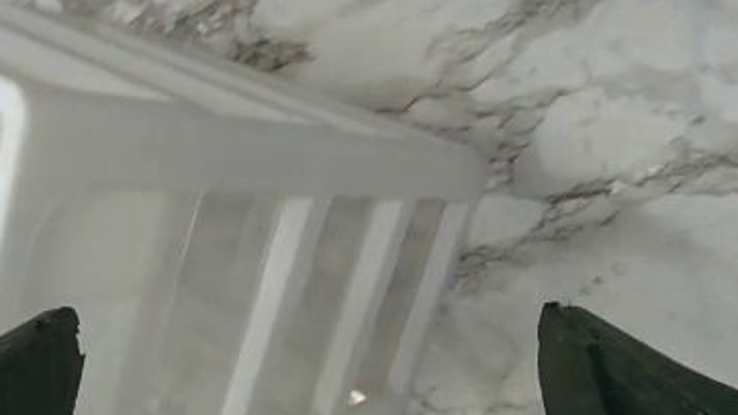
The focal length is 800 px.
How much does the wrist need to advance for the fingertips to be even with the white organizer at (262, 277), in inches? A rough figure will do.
4 in

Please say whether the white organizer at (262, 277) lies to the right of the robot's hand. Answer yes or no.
no

